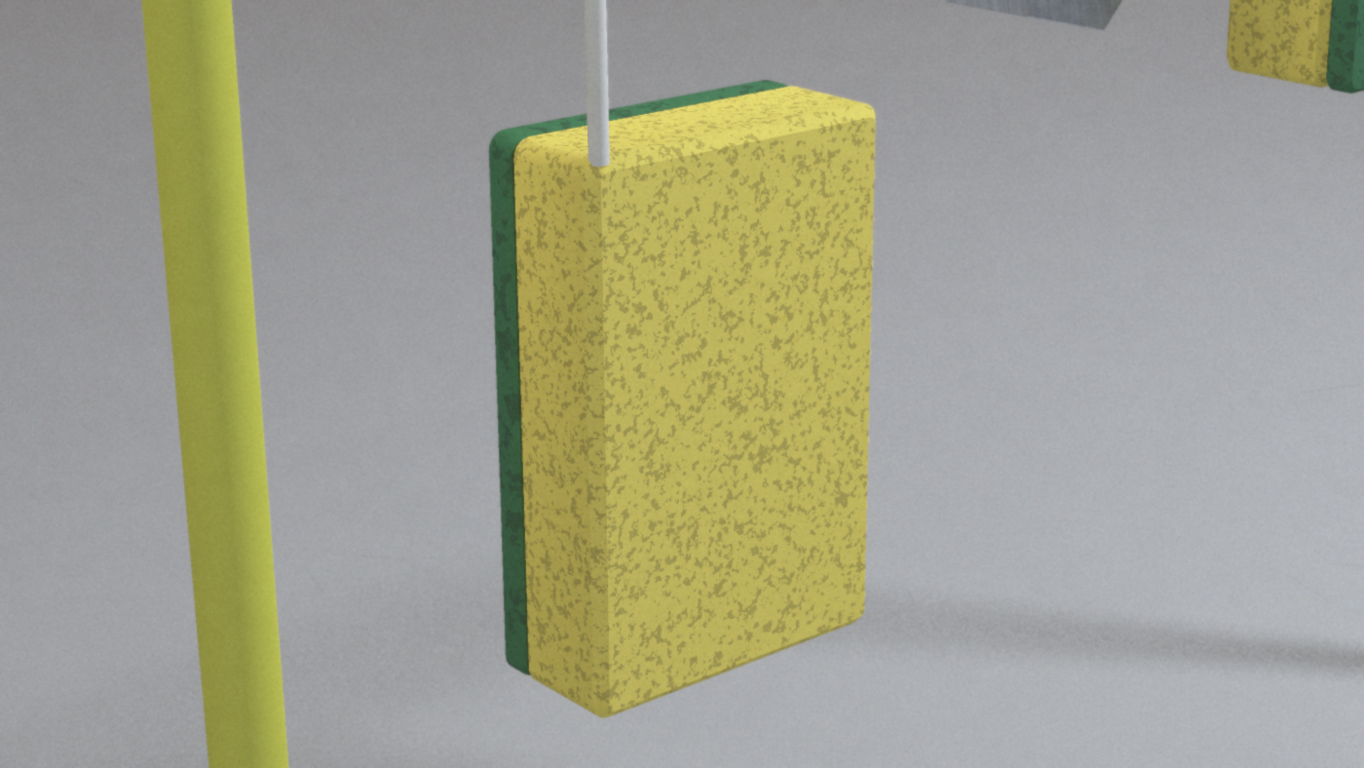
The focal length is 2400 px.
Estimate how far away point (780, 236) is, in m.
0.401
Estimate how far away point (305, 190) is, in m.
1.323
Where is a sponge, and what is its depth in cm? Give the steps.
Location: (682, 386)
Edge pixels: (680, 95), (700, 682)
Apparent span = √((700 - 680)² + (682 - 95)²) = 587 px
True span ≈ 10.1 cm
Distance = focal length × true span / apparent span = 2400 × 10.1 / 587 = 41.3 cm
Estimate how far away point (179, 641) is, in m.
0.789
